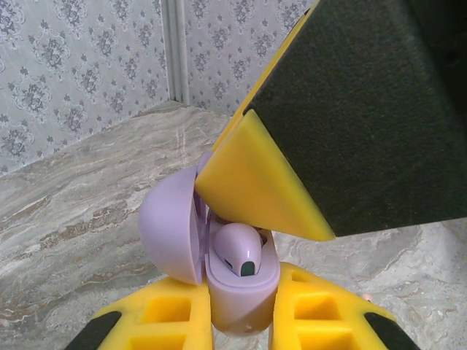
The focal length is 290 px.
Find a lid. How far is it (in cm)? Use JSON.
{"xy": [172, 211], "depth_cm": 6.4}
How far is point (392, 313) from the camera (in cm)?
31.0
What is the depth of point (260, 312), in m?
0.074
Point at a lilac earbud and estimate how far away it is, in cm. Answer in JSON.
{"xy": [237, 240], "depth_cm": 7.2}
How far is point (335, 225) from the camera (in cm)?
6.0
